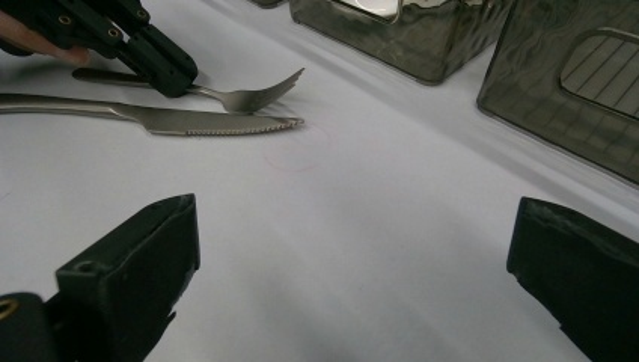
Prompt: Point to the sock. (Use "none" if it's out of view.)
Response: none

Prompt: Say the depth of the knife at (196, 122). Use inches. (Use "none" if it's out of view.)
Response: Approximately 7.9 inches.

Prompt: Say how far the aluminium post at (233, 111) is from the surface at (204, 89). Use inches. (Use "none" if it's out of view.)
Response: none

